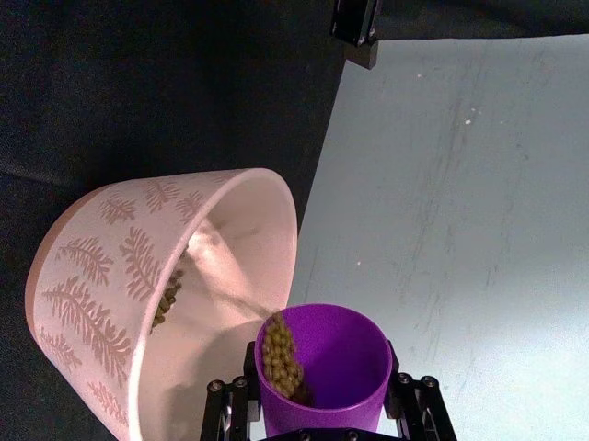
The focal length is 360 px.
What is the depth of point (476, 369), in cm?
64.0
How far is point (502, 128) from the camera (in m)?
0.686
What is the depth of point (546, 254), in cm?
63.4
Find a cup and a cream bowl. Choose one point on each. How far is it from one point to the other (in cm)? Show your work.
Cup: at (322, 368), depth ≈ 16.8 cm
Cream bowl: at (139, 304), depth ≈ 11.1 cm
Offset in the image plane ≈ 7.5 cm
Depth offset = 16.8 − 11.1 = 5.7 cm
Straight-line distance = √(offset in the image plane² + depth offset²) = √(7.5² + 5.7²) = 9.4 cm
